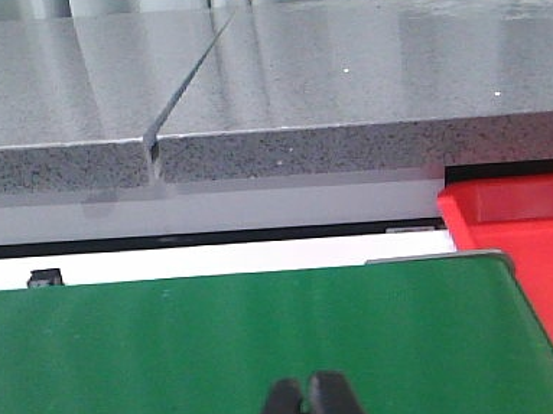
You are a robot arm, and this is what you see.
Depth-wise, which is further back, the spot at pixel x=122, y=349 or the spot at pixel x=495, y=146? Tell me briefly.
Looks like the spot at pixel x=495, y=146.

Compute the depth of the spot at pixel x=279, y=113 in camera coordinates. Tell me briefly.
55.8 cm or so.

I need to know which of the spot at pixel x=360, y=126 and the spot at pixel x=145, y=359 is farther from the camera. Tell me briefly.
Farther: the spot at pixel x=360, y=126

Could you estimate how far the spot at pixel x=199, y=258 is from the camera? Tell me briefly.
It's roughly 55.6 cm from the lens.

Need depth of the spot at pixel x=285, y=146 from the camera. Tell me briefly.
Roughly 52.9 cm.

